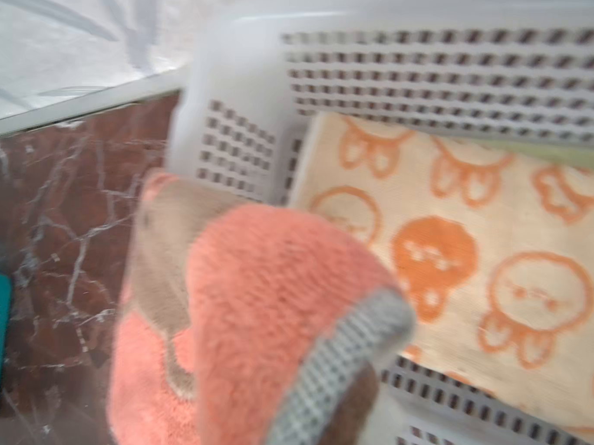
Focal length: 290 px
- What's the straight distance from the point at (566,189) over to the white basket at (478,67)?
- Roughly 87mm.
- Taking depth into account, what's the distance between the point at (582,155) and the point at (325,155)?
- Roughly 154mm.
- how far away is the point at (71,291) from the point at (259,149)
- Estimated: 287mm.
